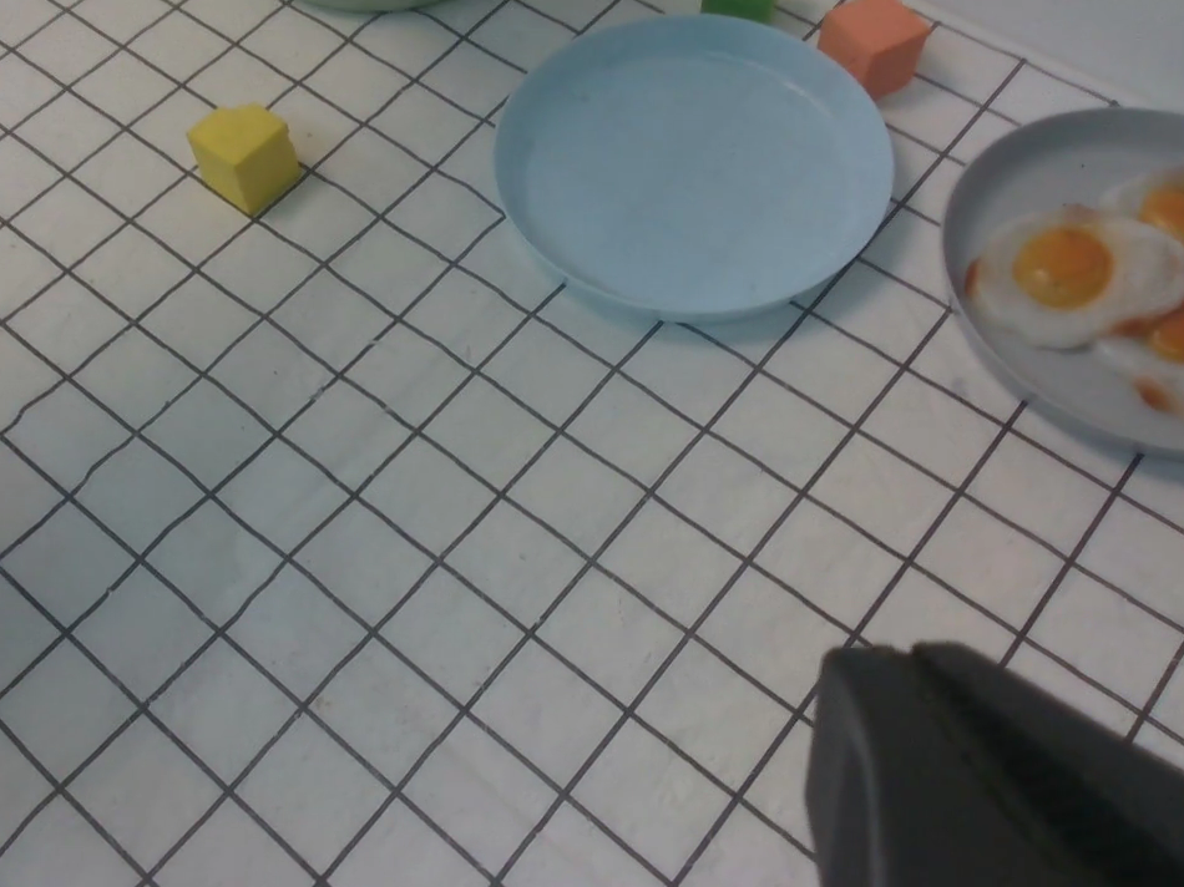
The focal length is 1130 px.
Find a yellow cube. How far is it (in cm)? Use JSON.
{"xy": [238, 137], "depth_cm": 54.4}
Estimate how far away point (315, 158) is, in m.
0.582
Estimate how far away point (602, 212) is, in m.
0.551
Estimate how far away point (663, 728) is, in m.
0.428
